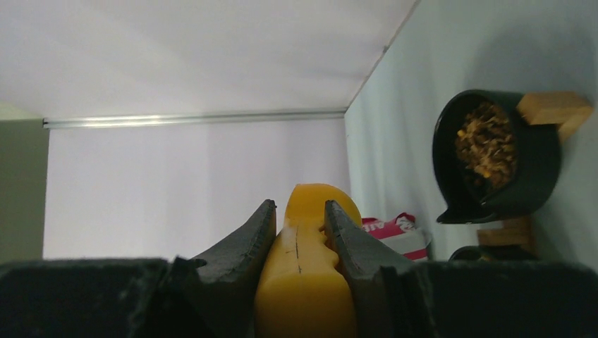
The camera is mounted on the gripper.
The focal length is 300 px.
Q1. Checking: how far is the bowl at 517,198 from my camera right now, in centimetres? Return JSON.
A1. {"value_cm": 24.2}

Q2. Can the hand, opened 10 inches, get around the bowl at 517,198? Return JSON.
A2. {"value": true}

